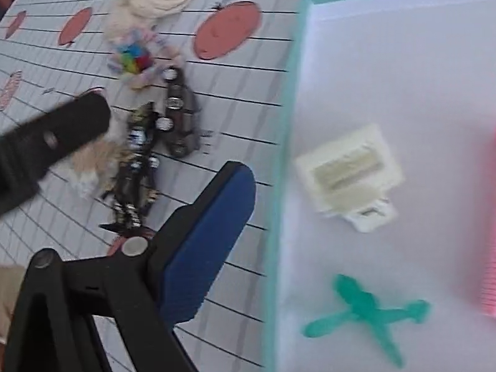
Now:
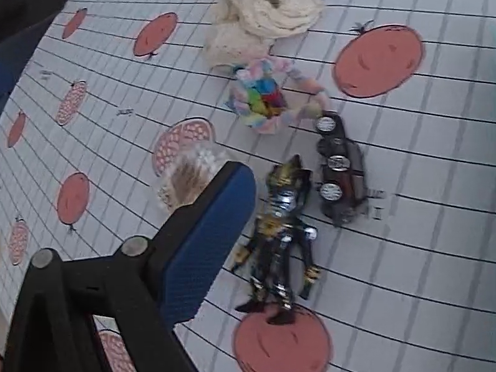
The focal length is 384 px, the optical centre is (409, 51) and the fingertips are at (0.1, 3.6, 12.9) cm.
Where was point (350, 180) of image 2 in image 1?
[181, 116]
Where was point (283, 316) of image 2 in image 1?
[132, 233]
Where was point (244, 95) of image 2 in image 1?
[119, 58]
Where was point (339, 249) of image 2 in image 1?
[178, 179]
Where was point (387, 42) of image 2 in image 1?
[234, 15]
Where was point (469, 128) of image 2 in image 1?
[282, 78]
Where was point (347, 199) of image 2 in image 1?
[176, 130]
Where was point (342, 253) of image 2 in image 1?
[180, 183]
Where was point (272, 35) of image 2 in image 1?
[151, 15]
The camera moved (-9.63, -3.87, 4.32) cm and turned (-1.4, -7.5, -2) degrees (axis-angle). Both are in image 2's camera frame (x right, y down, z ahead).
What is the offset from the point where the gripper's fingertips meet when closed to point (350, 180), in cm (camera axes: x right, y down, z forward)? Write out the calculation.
In image 1: (181, 116)
Lens distortion: too large to triangulate
Depth by eye ≈ 20.7 cm
Right of the camera ≈ -3.3 cm
Down from the camera ≈ 7.3 cm
From the fingertips = (right, down, depth) − fingertips = (-3.3, 7.3, 20.7) − (0.1, 3.6, 12.9) = (-3.4, 3.7, 7.8) cm
Between the fingers? no
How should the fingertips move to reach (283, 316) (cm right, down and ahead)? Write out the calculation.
In image 1: (132, 233)
Lens distortion: large, but it mostly cancels out here
Without the rotation = (132, 233) rotated by (1.4, 7.5, 2) degrees = (199, 200)
Disparity in y = 200 − 316 = -116 px
Pixels from centre = 200 − 51 = 149 px
Depth = (focal length × move down − pixels from centre × move ahead) ÷ disparity = (384 × (-3.87) − 149 × 4.32) ÷ (-116) = (-1486.08 − 643.68) ÷ (-116) = -2129.76 ÷ (-116) = 18.4 cm
Right of the camera ≈ -7.7 cm
Down from the camera ≈ 16.2 cm
From the fingertips = (right, down, depth) − fingertips = (-7.7, 16.2, 18.4) − (0.1, 3.6, 12.9) = (-7.8, 12.6, 5.5) cm
Between the fingers? no
